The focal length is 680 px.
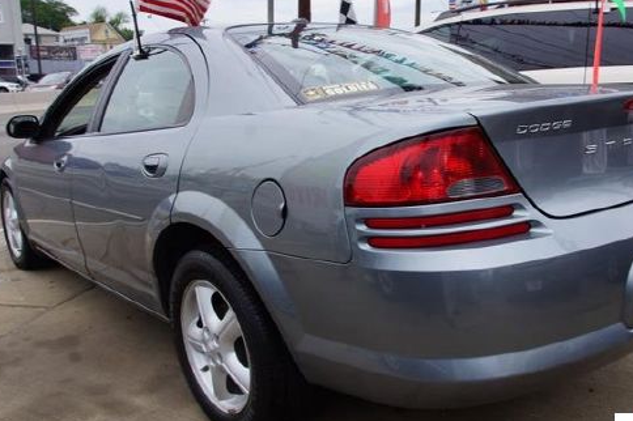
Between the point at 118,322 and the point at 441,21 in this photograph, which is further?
the point at 441,21

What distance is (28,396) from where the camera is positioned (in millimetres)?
3027

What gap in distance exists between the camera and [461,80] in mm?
2834

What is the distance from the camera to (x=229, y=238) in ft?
7.52

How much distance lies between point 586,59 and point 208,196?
447cm

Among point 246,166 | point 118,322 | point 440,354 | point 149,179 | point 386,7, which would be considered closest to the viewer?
point 440,354

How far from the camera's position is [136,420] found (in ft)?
9.05

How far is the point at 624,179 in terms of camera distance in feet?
7.09

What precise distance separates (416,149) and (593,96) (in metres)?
0.69

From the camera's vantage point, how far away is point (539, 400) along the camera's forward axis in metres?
2.68

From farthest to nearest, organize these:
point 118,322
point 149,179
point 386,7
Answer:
point 386,7 > point 118,322 > point 149,179

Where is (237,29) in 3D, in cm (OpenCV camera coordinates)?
(-35, -79, 300)

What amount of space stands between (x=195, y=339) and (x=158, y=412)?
37 centimetres

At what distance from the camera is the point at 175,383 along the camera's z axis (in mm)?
3060

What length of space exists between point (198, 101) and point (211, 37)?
0.36 meters

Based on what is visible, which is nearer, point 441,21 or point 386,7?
point 441,21

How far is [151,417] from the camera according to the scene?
2.77 m

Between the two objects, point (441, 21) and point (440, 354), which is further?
point (441, 21)

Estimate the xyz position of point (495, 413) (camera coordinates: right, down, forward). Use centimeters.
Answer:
(69, 79, 261)

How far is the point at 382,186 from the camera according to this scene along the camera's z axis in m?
1.89

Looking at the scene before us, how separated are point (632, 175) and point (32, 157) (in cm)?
334

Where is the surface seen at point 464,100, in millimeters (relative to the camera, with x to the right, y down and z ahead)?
(481, -358, 2173)

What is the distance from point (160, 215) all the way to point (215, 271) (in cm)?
43
